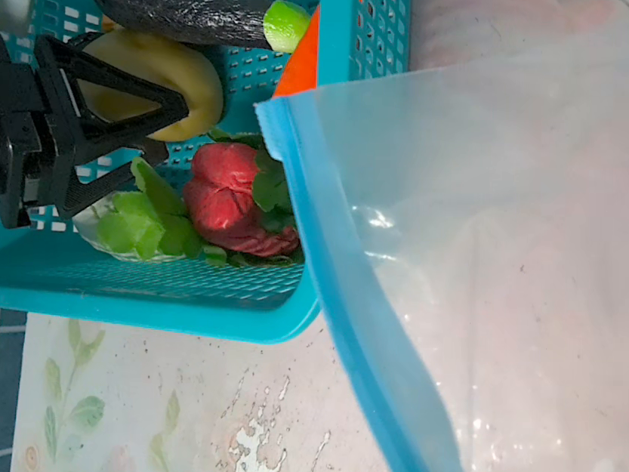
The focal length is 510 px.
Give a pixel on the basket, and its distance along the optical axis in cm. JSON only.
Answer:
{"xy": [112, 292], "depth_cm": 30.3}

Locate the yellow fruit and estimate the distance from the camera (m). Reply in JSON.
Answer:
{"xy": [201, 84], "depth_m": 0.387}

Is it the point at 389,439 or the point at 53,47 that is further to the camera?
the point at 53,47

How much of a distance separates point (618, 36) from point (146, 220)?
0.280 metres

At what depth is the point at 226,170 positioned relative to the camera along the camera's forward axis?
0.315 metres

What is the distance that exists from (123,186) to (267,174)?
17.8 centimetres

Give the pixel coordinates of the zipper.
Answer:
[371, 347]

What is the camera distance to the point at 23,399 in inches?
23.64

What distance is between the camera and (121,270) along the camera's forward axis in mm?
360

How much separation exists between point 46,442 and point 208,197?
0.369 metres

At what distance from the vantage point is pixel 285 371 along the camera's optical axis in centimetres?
36.1

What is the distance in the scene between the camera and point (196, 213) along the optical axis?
32.6 cm

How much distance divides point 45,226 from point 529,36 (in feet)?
1.271

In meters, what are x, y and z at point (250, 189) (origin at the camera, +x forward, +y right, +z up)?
(0.312, -0.031, 0.024)

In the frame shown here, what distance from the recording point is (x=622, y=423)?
0.209m

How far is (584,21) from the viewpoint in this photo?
0.238 meters

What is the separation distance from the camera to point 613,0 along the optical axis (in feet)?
0.752

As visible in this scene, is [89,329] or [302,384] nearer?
[302,384]

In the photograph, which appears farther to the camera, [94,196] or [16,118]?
[94,196]

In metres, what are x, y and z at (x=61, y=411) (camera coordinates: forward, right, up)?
(0.552, -0.222, -0.154)
